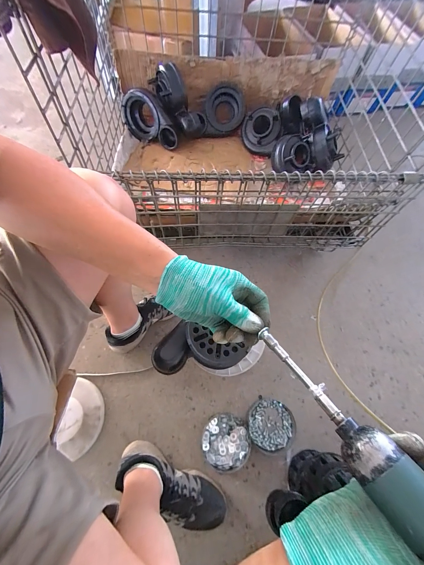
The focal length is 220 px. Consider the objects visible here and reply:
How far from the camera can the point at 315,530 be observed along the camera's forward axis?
14.8 centimetres

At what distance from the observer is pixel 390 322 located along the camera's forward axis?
0.75 m

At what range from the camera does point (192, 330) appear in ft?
1.44

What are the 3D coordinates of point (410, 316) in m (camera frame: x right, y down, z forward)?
(0.687, 0.119, 0.767)

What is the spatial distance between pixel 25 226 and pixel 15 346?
0.19 m

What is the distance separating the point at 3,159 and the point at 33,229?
0.236ft

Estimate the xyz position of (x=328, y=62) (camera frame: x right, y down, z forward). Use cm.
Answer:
(37.6, -71.3, 71.8)

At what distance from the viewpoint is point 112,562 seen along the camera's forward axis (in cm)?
24.7

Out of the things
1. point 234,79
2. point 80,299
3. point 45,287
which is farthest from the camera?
point 234,79

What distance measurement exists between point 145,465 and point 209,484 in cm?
18.6

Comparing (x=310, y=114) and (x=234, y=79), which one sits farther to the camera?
(x=234, y=79)

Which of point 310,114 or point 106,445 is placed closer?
point 106,445

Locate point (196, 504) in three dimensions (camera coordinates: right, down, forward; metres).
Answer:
(-0.036, 0.522, 0.521)

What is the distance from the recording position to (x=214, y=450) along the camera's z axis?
601 millimetres

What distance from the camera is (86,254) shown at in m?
0.27

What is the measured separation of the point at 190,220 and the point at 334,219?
15.49 inches

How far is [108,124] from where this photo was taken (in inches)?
25.18

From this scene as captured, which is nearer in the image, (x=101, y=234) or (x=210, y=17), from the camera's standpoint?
(x=101, y=234)

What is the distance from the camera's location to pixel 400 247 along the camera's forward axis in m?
0.84

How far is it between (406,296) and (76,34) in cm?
108.9

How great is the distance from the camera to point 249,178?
462 millimetres

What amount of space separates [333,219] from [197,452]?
2.440ft

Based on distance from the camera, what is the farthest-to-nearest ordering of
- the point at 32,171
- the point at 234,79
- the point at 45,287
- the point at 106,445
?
the point at 234,79, the point at 106,445, the point at 45,287, the point at 32,171
